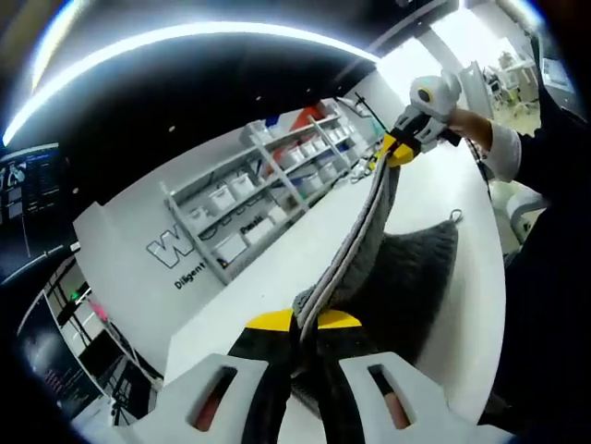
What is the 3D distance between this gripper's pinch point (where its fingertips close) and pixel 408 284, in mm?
201

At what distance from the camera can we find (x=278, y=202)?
3.325 metres

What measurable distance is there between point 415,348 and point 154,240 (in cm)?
288.7

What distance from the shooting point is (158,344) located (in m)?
1.674

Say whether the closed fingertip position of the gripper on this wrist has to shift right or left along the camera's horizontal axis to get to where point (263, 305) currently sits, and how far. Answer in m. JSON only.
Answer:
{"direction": "left", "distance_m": 0.096}

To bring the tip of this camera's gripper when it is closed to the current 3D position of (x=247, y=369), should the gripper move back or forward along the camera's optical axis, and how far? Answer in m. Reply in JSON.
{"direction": "back", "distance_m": 0.071}

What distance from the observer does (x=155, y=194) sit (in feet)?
7.499

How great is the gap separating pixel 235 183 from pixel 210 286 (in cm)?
144.4

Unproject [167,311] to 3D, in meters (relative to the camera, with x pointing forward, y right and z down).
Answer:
(1.954, -1.726, 1.172)

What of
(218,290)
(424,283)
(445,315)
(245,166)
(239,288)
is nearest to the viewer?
(445,315)

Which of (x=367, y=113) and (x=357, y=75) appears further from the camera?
(x=357, y=75)

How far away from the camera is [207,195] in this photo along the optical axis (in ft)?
8.815

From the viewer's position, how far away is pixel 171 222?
7.692 feet

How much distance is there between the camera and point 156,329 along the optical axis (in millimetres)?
1749

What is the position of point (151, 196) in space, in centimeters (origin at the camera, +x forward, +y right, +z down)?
(224.3, -213.1, -36.5)

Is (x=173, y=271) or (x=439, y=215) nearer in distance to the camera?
(x=439, y=215)

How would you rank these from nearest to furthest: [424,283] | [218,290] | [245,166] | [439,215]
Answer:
[424,283] < [439,215] < [218,290] < [245,166]

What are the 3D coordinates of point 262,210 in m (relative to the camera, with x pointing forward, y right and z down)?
(3.194, -0.598, -0.187)

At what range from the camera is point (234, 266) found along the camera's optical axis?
7.161ft

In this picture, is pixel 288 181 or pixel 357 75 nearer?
pixel 288 181

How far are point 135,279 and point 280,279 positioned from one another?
8.040ft

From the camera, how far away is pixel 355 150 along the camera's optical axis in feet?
14.193

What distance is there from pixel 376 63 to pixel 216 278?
20.508 feet

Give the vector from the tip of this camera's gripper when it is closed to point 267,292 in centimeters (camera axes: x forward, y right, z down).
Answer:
(45.9, -9.7, 17.2)

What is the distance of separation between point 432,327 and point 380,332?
2.69 inches

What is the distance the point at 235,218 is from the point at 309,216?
75.92 inches

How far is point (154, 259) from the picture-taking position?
2068mm
